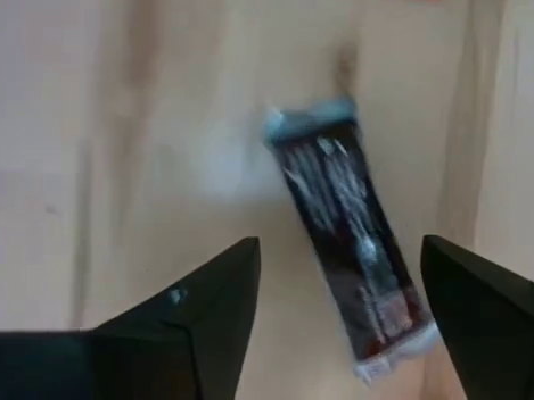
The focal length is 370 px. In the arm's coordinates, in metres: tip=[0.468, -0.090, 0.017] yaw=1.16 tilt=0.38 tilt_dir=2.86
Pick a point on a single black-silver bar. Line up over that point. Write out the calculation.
Single black-silver bar: pixel (348, 255)
Where the gripper would land: (350, 253)
Offset right in the picture: about 0.000 m
Offset up in the picture: about -0.001 m
Picture right, in the arm's axes = (cos(yaw), sin(yaw)) = (cos(1.16), sin(1.16)) = (0.399, 0.917)
Picture up, in the arm's axes = (-sin(yaw), cos(yaw)) = (-0.917, 0.399)
Move = offset right * picture right + offset up * picture up = 0.000 * (0.399, 0.917) + (-0.001) * (-0.917, 0.399) = (0.001, 0.000) m
Goal = tip + move = (0.468, -0.090) + (0.001, 0.000) = (0.469, -0.090) m
Length of the move = sqrt(0.001^2 + 0.000^2) = 0.001 m
Already lined up (within 0.02 m)? 0.001 < 0.02, so yes
